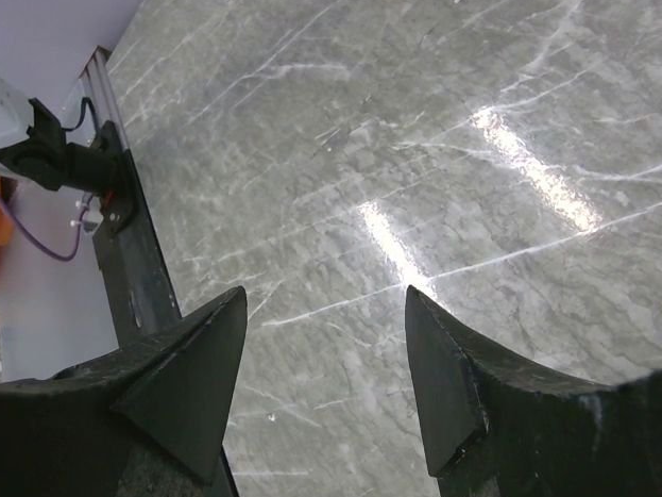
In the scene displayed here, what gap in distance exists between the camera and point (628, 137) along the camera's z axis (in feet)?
0.794

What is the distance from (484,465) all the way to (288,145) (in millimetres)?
379

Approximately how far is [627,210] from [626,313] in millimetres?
59

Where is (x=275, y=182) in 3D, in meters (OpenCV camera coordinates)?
(-0.055, -0.066, 0.417)

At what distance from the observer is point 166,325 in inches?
19.20

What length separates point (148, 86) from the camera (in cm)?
61.7

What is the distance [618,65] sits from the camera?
9.86 inches

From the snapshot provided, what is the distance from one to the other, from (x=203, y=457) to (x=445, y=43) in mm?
332

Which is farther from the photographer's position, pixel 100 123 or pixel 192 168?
pixel 100 123

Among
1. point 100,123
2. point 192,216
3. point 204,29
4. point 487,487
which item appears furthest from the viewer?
point 100,123

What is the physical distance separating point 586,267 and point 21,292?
2.996ft

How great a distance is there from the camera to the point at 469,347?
91mm

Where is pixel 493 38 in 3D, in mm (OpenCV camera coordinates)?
(120, -154, 302)

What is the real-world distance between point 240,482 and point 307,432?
0.096 metres

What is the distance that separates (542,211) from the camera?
264mm

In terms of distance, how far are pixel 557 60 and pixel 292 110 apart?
240mm

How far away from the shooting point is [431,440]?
0.104m

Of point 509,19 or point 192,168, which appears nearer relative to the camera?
point 509,19

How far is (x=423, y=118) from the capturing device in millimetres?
327

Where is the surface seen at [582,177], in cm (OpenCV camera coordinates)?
(15.6, -4.4, 25.3)

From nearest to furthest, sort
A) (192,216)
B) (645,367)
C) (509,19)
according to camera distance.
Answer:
(645,367), (509,19), (192,216)

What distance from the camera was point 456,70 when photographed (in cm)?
31.6

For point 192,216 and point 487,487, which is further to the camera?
point 192,216
